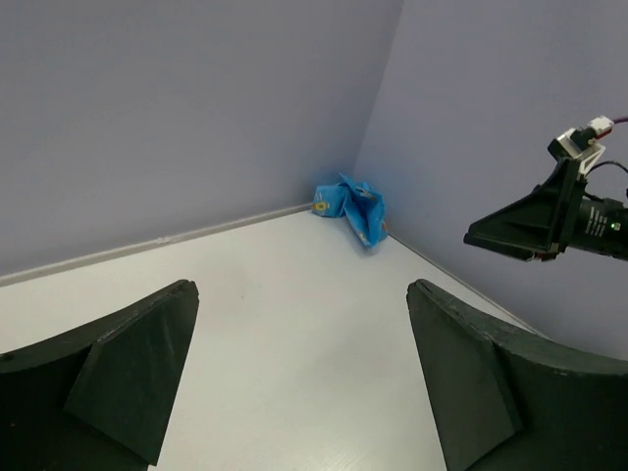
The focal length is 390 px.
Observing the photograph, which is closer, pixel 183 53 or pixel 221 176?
pixel 183 53

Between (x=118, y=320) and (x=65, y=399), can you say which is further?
(x=118, y=320)

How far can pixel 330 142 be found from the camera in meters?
0.96

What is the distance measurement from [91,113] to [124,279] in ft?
0.86

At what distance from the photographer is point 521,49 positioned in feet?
2.40

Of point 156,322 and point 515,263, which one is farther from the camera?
point 515,263

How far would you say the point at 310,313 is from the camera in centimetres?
67.4

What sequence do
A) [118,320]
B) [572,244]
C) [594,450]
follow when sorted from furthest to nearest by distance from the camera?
[572,244], [118,320], [594,450]

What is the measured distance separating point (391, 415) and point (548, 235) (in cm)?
32.1

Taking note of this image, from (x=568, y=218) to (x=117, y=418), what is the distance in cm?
42.9

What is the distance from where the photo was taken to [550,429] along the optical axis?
6.1 cm

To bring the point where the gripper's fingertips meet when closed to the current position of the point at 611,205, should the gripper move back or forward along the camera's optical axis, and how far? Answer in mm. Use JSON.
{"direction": "forward", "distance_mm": 260}

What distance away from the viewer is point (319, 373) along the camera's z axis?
1.874ft

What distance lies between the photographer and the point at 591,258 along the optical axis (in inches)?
28.91

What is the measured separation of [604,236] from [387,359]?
1.164ft

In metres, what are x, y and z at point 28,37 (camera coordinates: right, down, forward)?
(-0.351, -0.248, 0.464)

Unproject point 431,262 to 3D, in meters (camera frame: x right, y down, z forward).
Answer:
(0.277, 0.052, 0.929)

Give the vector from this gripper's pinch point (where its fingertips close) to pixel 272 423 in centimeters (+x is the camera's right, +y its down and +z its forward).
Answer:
(-5.1, 21.6, 33.7)

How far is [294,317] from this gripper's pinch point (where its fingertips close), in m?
0.52

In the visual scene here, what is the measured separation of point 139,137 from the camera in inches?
24.63

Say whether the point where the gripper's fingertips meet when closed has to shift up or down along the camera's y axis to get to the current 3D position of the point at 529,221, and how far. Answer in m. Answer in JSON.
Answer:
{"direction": "up", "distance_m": 0.037}

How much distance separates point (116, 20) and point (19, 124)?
190 millimetres

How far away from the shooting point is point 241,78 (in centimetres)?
69.3

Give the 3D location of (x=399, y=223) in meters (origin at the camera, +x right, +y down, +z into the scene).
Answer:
(0.223, -0.048, 1.034)

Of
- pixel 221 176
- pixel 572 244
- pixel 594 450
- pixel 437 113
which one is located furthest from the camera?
pixel 437 113

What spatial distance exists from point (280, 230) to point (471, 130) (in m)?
0.48

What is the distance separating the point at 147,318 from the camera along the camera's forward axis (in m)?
0.10
